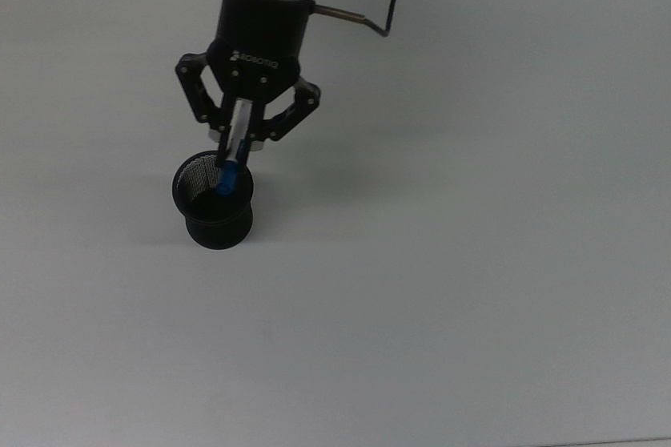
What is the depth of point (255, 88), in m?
0.615
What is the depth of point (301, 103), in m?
0.626
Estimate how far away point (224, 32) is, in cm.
58.6
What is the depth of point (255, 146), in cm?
65.5
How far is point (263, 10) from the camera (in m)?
0.563
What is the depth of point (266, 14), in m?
0.565
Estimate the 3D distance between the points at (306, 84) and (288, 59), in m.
0.029
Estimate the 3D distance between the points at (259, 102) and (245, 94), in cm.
1.5
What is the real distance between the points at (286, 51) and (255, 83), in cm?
4.9
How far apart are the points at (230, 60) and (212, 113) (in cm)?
5.6
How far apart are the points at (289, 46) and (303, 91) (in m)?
0.054
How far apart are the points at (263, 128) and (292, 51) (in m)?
0.085
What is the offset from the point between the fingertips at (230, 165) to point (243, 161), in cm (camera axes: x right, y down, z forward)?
1.3, -0.4, -1.5
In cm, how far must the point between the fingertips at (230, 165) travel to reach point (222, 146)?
2.8
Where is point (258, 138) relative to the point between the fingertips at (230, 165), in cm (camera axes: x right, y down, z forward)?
2.8, -2.5, -3.0
